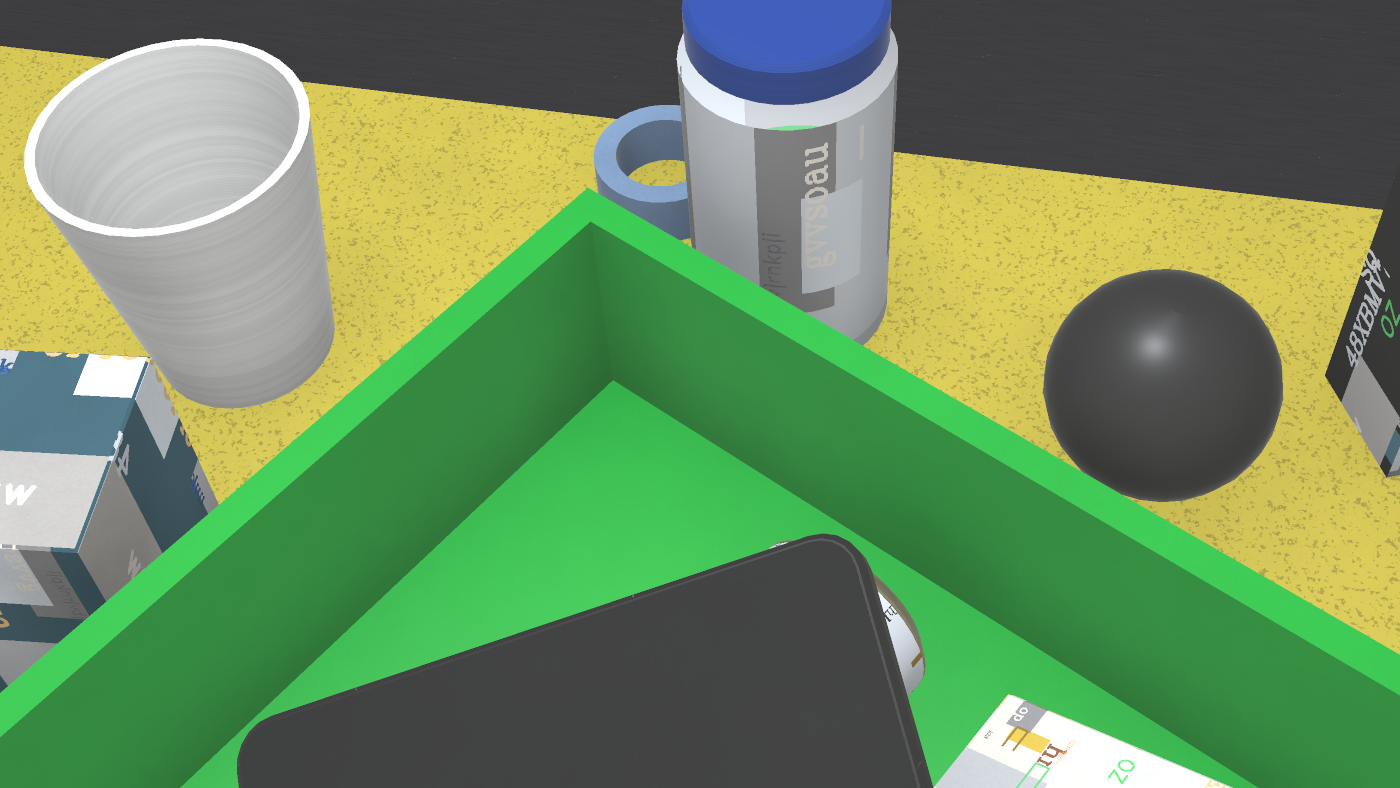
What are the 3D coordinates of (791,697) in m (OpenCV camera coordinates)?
(0.019, 0.064, 0.378)

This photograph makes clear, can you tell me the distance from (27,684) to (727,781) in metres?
0.17

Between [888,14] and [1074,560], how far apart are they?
0.15 metres

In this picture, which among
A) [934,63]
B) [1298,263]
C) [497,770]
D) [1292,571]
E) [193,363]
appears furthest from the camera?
[934,63]

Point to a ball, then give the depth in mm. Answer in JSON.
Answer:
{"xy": [1163, 385], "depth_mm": 483}

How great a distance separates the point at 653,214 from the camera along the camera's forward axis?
23.48 inches

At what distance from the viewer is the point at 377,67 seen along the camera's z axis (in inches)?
72.03

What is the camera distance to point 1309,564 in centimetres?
51.5

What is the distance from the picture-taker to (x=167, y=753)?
1.554ft

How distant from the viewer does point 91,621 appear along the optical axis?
0.43 meters

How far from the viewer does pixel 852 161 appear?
1.633 feet

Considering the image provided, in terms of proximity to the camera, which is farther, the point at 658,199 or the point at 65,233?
the point at 658,199

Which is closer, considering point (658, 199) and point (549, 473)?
point (549, 473)

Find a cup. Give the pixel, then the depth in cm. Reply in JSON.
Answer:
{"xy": [182, 162], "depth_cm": 56.7}

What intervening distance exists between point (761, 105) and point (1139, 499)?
15.6 centimetres

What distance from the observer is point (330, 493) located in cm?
47.4

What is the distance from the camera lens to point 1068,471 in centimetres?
44.8

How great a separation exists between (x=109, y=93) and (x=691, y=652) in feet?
0.90

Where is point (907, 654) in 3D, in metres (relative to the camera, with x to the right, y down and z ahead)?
(0.053, 0.066, 0.457)
